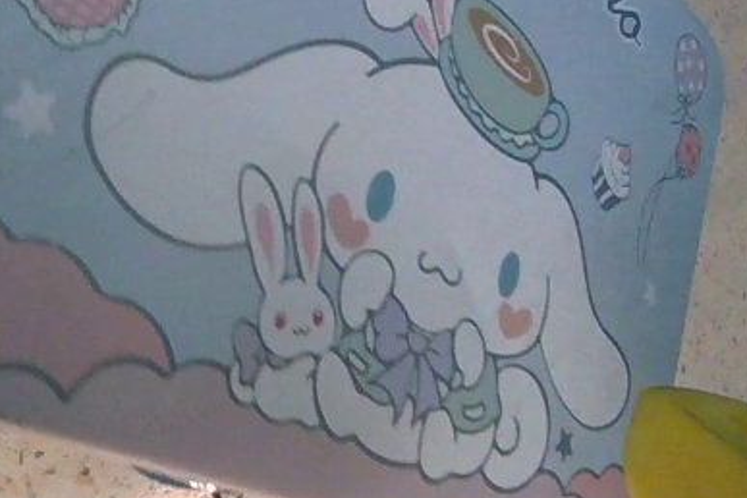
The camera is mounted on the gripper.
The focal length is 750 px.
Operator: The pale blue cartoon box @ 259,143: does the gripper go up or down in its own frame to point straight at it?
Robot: The gripper should go up.
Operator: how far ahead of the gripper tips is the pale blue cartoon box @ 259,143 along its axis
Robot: About 2.4 centimeters along the axis.
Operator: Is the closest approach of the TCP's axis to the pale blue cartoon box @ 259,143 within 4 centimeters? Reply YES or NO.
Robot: YES
